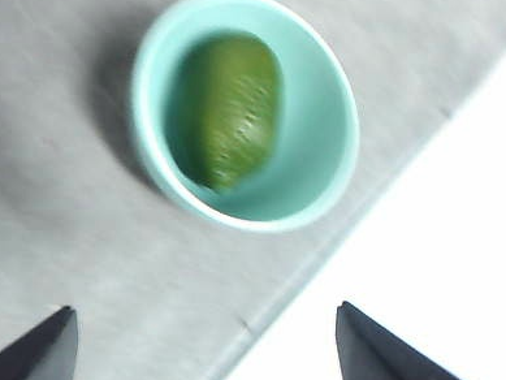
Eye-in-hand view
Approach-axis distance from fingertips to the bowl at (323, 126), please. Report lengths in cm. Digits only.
20.8
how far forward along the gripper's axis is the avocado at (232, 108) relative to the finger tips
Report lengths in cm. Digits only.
18.1
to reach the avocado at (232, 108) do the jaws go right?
Yes
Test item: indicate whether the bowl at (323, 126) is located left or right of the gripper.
right
